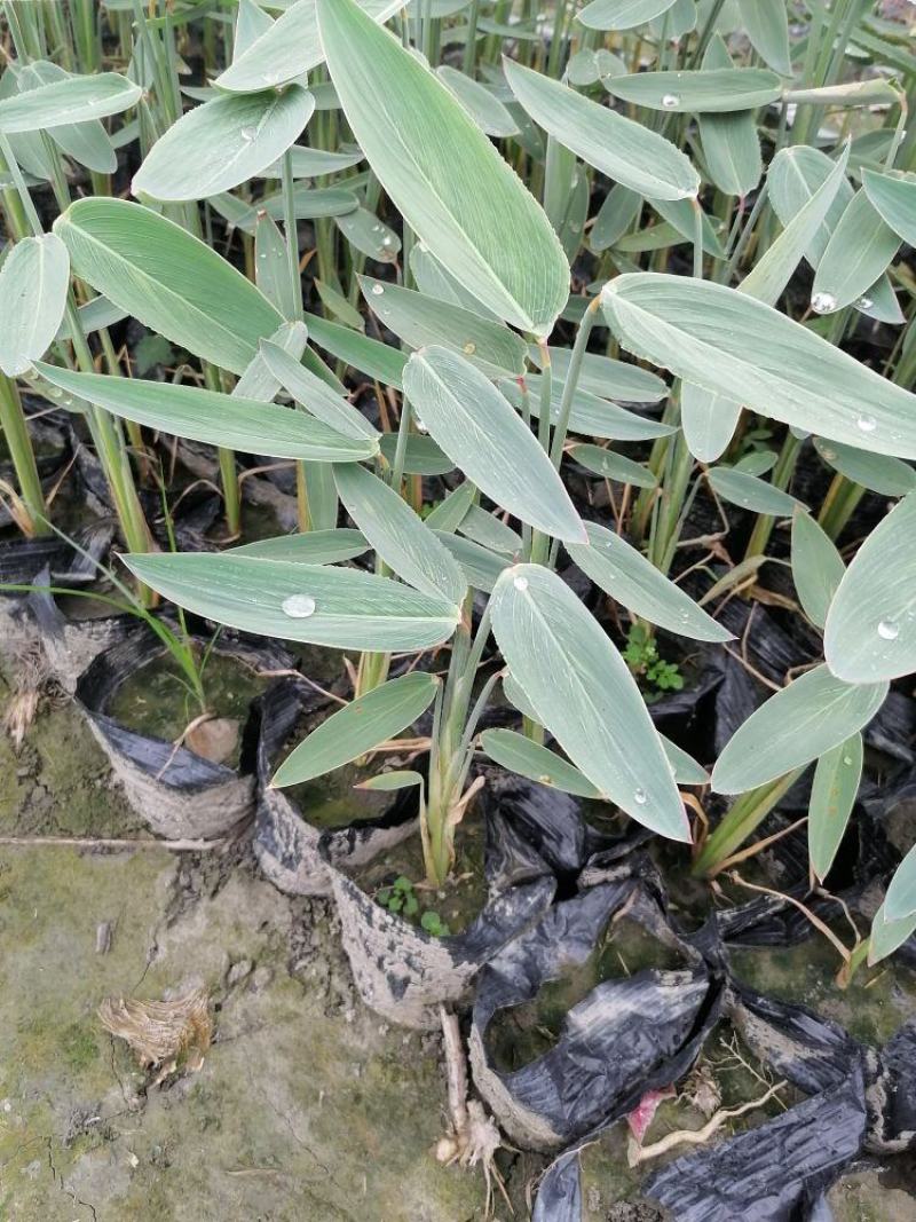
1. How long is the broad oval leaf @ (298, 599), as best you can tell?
approximately 21.3 cm
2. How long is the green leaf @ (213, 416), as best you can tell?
approximately 22.7 cm
